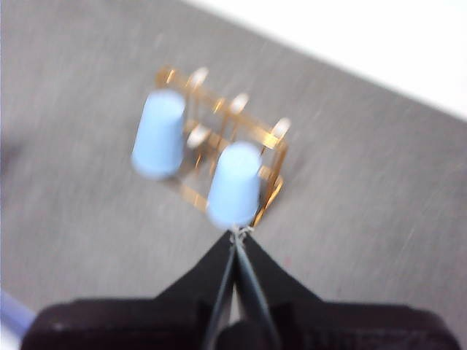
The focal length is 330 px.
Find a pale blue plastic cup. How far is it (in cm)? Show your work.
Position in the image: (157, 149)
Edges: (137, 132), (182, 135)
Apparent span = √((182 - 137)² + (135 - 132)²) = 45 px
Real span ≈ 6.5 cm
Distance = focal length · real span / apparent span = 330 · 6.5 / 45 = 47.7 cm
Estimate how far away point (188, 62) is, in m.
0.763
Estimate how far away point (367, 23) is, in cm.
71.9
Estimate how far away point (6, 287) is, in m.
0.456
